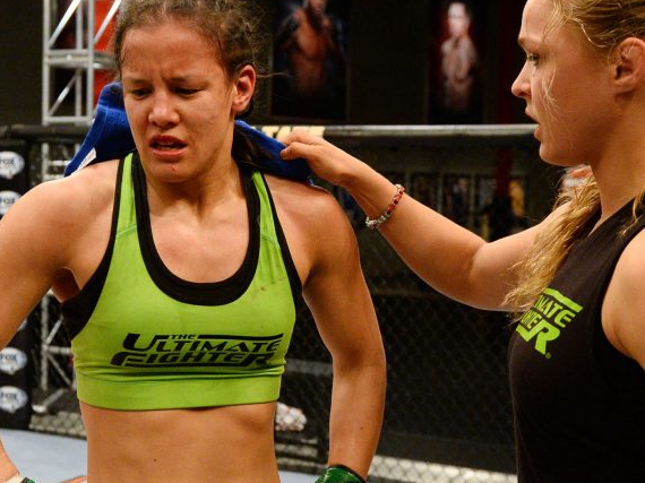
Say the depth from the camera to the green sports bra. around 7.6ft
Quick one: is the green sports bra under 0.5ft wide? no
